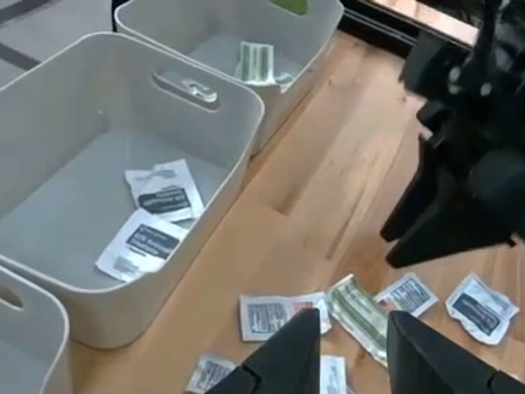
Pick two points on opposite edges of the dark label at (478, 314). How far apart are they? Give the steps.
Real span: about 3.5 cm
Endpoints: (459, 298), (495, 328)
Apparent span = sqrt((495 - 459)^2 + (328 - 298)^2) = 47 px
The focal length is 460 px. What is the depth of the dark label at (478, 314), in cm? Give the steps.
Distance from the camera = focal length * real span / apparent span = 460 * 3.5 / 47 = 34.3 cm
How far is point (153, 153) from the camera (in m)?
0.37
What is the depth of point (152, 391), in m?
0.27
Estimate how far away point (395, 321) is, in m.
0.10
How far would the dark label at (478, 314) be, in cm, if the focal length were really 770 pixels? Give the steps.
Distance from the camera = focal length * real span / apparent span = 770 * 3.5 / 47 = 57.3 cm
